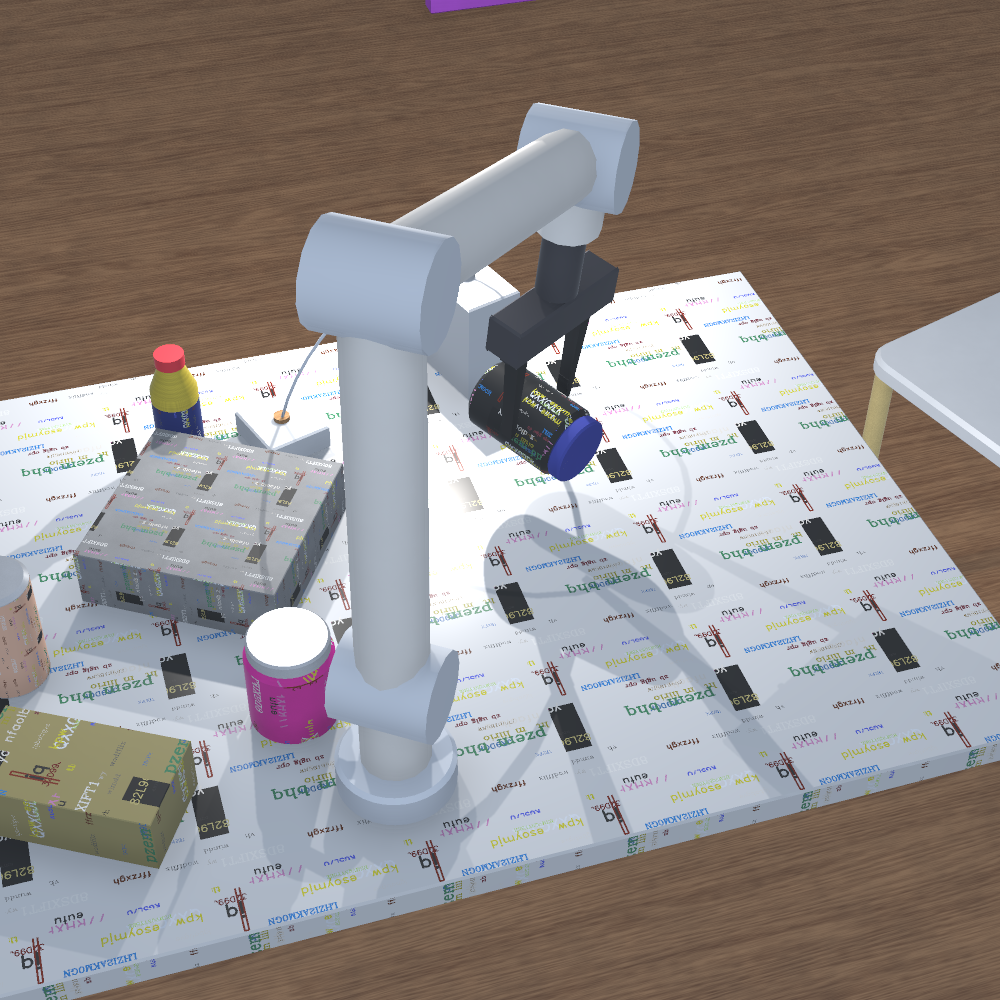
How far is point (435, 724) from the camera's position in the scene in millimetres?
1371

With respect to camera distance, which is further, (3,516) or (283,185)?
(283,185)

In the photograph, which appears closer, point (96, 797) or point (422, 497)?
point (422, 497)

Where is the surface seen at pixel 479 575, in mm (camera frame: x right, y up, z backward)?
(-20, -73, -1652)

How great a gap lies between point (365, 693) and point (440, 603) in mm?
284

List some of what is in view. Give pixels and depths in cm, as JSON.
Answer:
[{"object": "bottle", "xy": [175, 393], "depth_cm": 169.0}, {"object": "jar", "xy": [288, 674], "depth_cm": 142.9}]

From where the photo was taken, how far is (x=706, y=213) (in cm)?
342.5

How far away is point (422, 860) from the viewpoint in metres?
1.40

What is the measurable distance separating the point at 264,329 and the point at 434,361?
129.2cm

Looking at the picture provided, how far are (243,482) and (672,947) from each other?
90.0 centimetres

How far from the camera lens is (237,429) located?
1803mm

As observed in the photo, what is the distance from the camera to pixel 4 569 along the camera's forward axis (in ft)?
4.84

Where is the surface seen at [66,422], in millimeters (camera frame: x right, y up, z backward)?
(-463, 83, -1816)

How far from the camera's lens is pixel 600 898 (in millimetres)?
2208

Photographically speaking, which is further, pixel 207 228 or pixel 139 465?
pixel 207 228

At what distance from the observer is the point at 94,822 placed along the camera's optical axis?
4.491 feet

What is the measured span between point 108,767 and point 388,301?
1.731 feet

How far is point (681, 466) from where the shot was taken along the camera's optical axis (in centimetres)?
177.6
